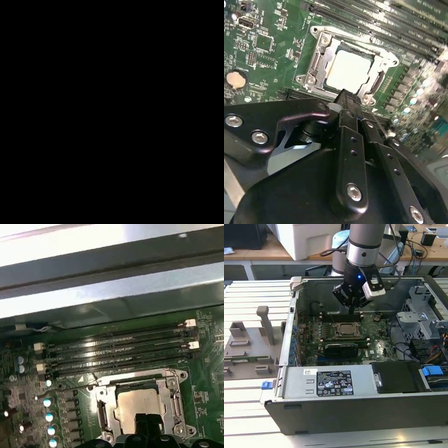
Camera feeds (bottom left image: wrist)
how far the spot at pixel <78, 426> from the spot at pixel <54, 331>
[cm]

10.0 cm

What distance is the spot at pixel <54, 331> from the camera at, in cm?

24.0 cm

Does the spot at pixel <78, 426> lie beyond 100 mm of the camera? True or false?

True

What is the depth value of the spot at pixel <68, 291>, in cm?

8.2 cm

